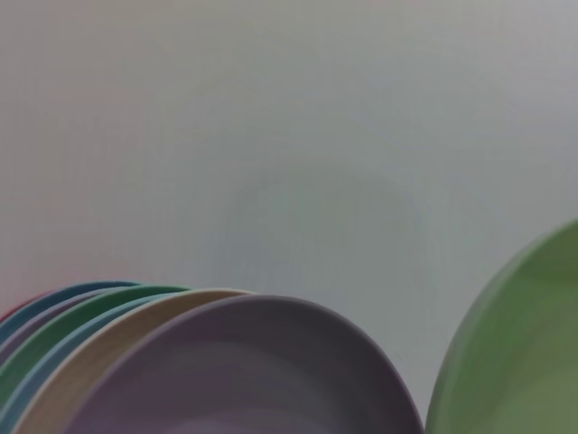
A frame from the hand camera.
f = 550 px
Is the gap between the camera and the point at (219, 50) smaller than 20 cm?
No.
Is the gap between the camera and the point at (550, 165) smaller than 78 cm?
Yes.
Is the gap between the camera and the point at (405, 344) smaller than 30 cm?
No.
